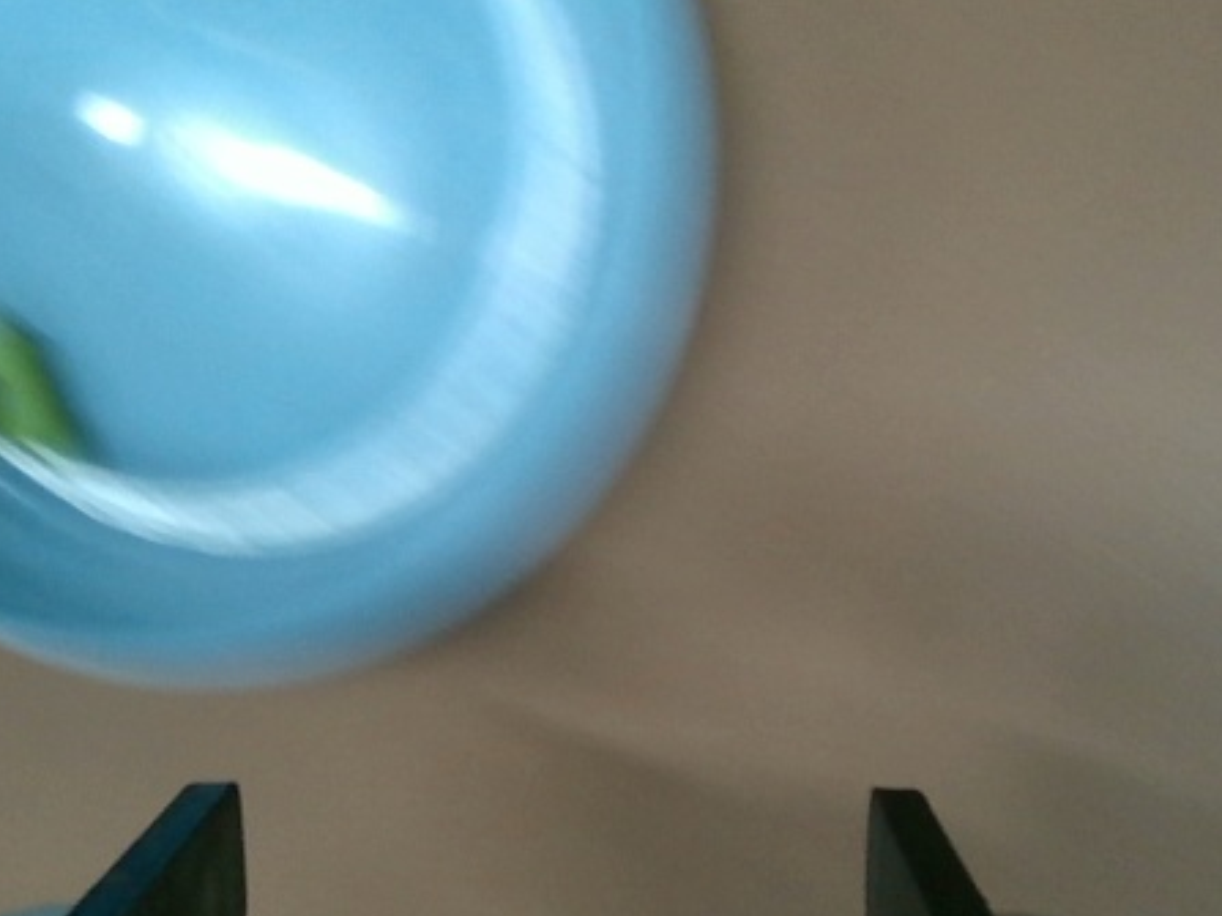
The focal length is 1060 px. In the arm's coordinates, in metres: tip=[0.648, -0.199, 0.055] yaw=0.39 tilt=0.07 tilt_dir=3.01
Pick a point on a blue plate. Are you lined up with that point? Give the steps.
Blue plate: at (559, 108)
Where the gripper would land: (589, 731)
Offset right in the image ≈ -0.002 m
Offset up in the image ≈ 0.123 m
Image right, in the arm's axes = (cos(yaw), sin(yaw)) = (cos(0.39), sin(0.39)) = (0.925, 0.380)
Image up, in the arm's axes = (-sin(yaw), cos(yaw)) = (-0.380, 0.925)
Move = offset right × image right + offset up × image up = -0.002 × (0.925, 0.380) + 0.123 × (-0.380, 0.925) = (-0.049, 0.113) m
Goal = tip + move = (0.648, -0.199) + (-0.049, 0.113) = (0.599, -0.086) m
Length of the move = √((-0.049)² + 0.113²) = 0.123 m
Lined up (within 0.02 m)? 0.123 ≥ 0.02, so no
